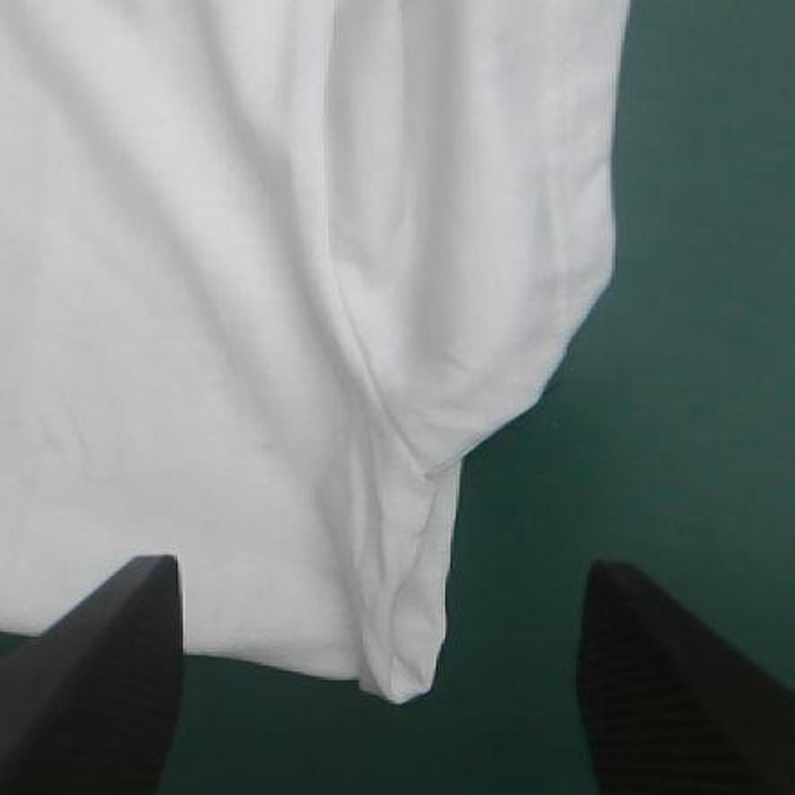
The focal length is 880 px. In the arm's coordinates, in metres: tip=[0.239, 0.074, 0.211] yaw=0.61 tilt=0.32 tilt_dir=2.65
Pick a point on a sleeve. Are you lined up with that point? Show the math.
Sleeve: at (471, 108)
Going straight down, the gripper lands at: (441, 469)
Gap right in the picture ≈ 0.005 m
Gap up in the picture ≈ 0.096 m
Picture right, in the arm's axes = (cos(yaw), sin(yaw)) = (cos(0.61), sin(0.61)) = (0.820, 0.573)
Picture up, in the arm's axes = (-sin(yaw), cos(yaw)) = (-0.573, 0.820)
Move = gap right * picture right + gap up * picture up = 0.005 * (0.820, 0.573) + 0.096 * (-0.573, 0.820) = (-0.051, 0.082) m
Goal = tip + move = (0.239, 0.074) + (-0.051, 0.082) = (0.188, 0.156) m
Distance to move = sqrt((-0.051)^2 + 0.082^2) = 0.097 m
Lined up (within 0.02 m)? 0.097 >= 0.02, so no
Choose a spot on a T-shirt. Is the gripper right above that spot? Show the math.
T-shirt: at (191, 279)
Going straight down, the gripper lands at: (441, 469)
Gap right in the picture ≈ -0.072 m
Gap up in the picture ≈ 0.051 m
Picture right, in the arm's axes = (cos(yaw), sin(yaw)) = (cos(0.61), sin(0.61)) = (0.820, 0.573)
Picture up, in the arm's axes = (-sin(yaw), cos(yaw)) = (-0.573, 0.820)
Move = gap right * picture right + gap up * picture up = -0.072 * (0.820, 0.573) + 0.051 * (-0.573, 0.820) = (-0.088, 0.001) m
Goal = tip + move = (0.239, 0.074) + (-0.088, 0.001) = (0.151, 0.075) m
Distance to move = sqrt((-0.088)^2 + 0.001^2) = 0.088 m
Lined up (within 0.02 m)? 0.088 >= 0.02, so no
